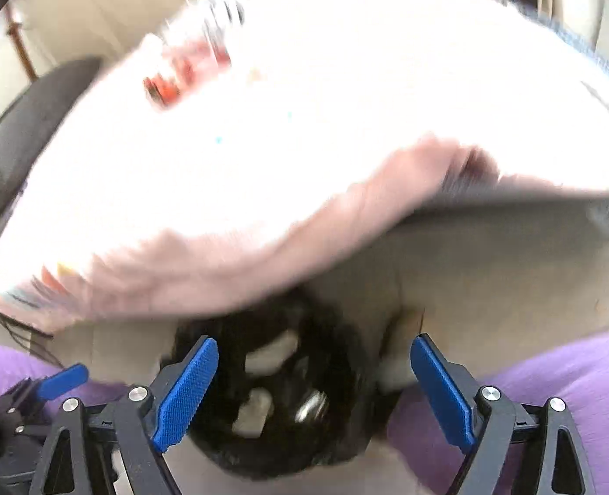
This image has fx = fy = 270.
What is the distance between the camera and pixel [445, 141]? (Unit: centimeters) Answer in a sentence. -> From where the picture was taken, pixel [445, 141] is about 9.2cm away.
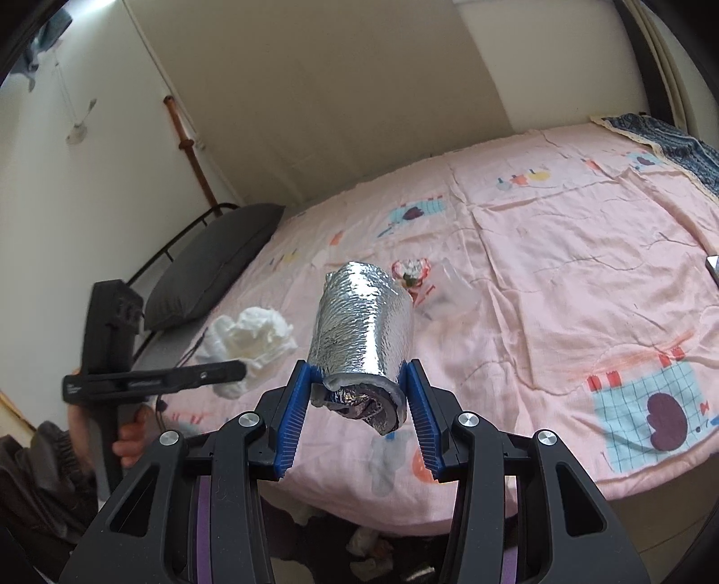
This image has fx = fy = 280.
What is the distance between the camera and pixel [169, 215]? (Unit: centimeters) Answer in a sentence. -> From where the picture was taken, pixel [169, 215] is about 93.0cm away.
